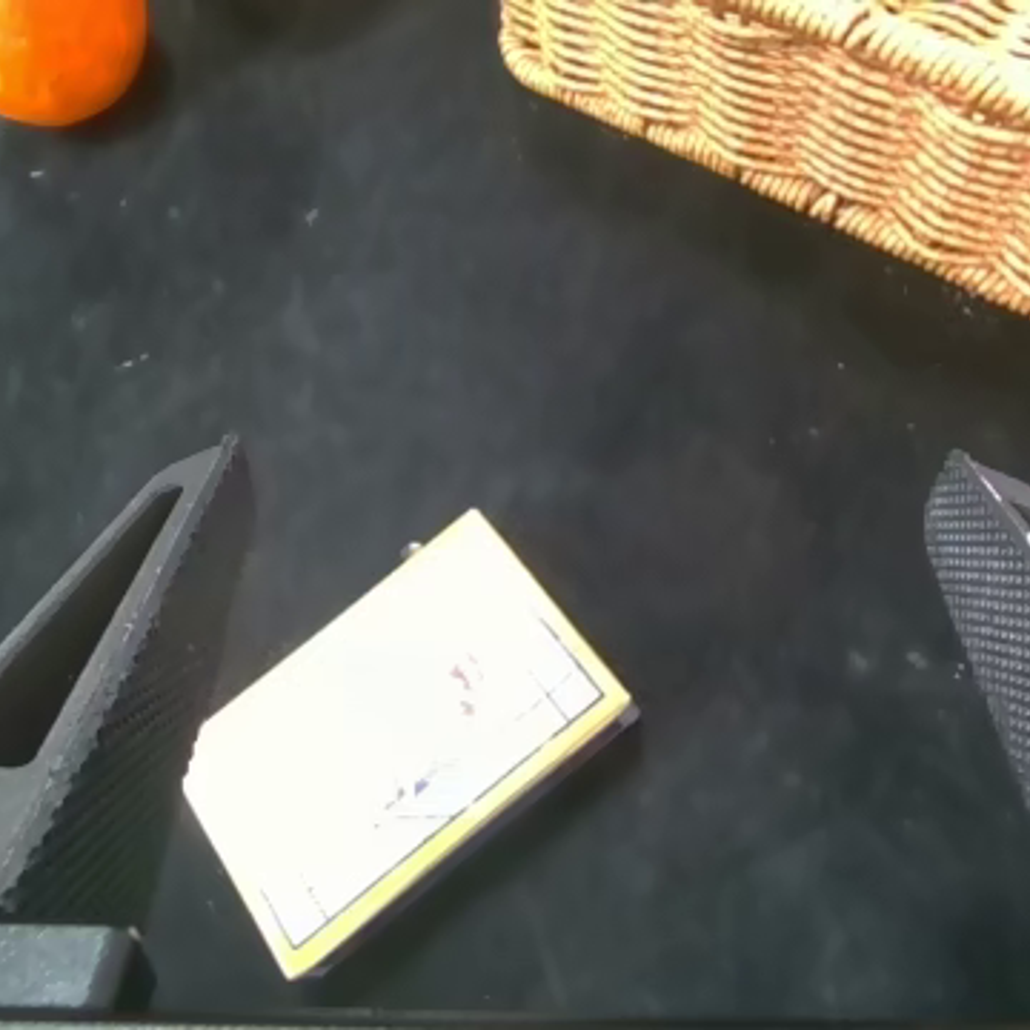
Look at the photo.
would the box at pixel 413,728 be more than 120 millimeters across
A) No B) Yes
A
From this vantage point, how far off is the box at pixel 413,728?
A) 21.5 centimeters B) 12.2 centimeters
A
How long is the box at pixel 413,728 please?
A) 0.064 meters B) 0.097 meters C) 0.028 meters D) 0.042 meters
B
